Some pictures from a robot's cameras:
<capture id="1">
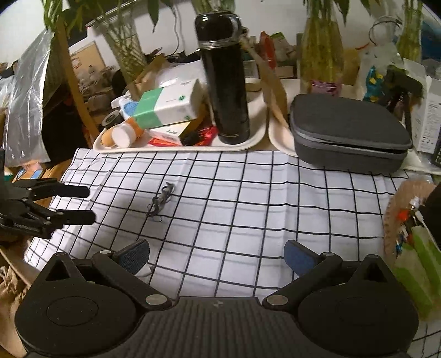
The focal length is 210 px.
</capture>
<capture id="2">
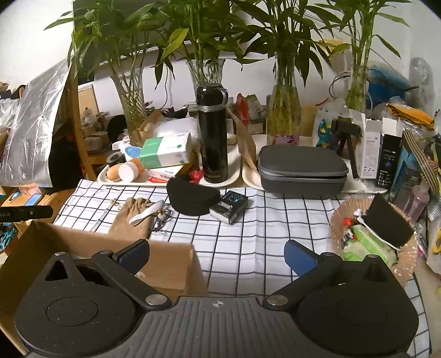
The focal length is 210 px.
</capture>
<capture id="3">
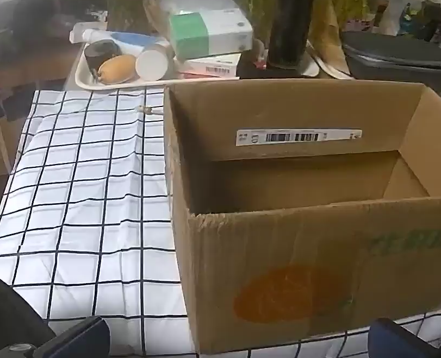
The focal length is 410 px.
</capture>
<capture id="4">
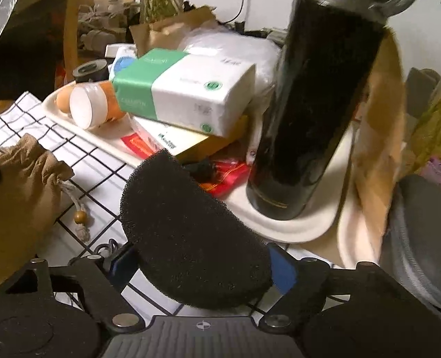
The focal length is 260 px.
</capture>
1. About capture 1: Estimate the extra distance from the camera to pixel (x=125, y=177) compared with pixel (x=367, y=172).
Around 109 mm deeper.
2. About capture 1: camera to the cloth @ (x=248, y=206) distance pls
303 mm.
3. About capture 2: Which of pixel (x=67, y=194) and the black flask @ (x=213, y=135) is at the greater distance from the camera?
Pixel (x=67, y=194) is deeper.
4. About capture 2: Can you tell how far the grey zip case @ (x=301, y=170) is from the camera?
It's about 406 mm away.
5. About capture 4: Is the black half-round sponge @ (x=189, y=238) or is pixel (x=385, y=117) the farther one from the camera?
Pixel (x=385, y=117), it's more distant.
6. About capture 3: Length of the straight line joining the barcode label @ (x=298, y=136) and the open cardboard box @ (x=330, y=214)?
Close to 166 mm.
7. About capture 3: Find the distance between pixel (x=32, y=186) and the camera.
Depth: 478 mm.
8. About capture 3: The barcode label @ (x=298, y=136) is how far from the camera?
382 mm.
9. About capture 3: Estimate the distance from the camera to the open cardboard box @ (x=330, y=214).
Around 228 mm.
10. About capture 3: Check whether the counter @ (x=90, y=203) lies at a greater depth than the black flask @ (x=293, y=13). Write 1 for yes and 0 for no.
0
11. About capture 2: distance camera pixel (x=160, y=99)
The camera is 1104 mm from pixel (x=160, y=99).
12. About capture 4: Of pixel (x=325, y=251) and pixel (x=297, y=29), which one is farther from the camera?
Pixel (x=325, y=251) is the farther one.
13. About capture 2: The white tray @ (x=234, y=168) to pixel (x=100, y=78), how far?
Approximately 1166 mm.
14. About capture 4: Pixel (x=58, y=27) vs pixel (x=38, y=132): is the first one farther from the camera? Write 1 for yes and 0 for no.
1
